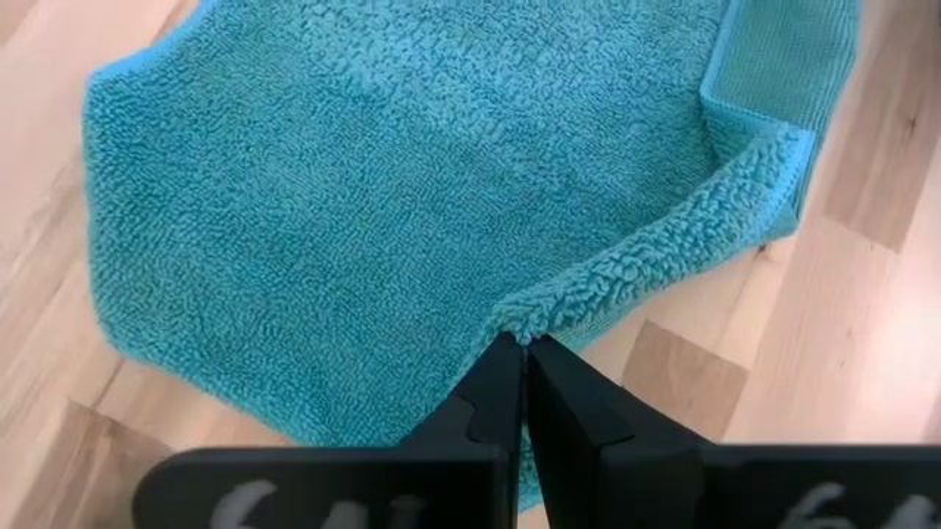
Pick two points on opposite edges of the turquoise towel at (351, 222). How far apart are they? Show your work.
Real size ≈ 24.6 cm
Opposite edges: (90, 222), (796, 222)
Apparent size = 796 - 90 = 706 px
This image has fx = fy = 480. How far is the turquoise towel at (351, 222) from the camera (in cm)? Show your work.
Distance from the camera = focal length × real size / apparent size = 480 × 24.6 / 706 = 16.7 cm
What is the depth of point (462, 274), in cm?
17.7
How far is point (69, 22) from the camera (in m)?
0.180
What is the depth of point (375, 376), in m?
0.167
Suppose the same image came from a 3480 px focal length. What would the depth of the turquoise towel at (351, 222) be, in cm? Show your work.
Distance from the camera = focal length × real size / apparent size = 3480 × 24.6 / 706 = 121.3 cm
